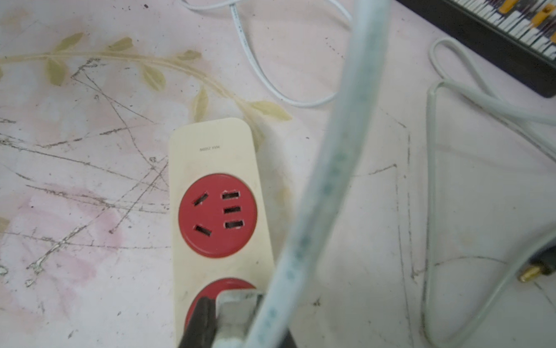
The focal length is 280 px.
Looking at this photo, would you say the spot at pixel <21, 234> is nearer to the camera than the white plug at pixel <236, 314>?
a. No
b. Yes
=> a.
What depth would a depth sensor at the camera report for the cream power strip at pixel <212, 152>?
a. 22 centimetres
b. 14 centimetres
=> b.
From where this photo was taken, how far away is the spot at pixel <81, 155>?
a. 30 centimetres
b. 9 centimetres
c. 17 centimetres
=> c.
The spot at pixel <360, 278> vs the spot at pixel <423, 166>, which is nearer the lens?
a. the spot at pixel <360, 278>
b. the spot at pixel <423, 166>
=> a.
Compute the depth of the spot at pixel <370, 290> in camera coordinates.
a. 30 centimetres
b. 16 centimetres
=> b.
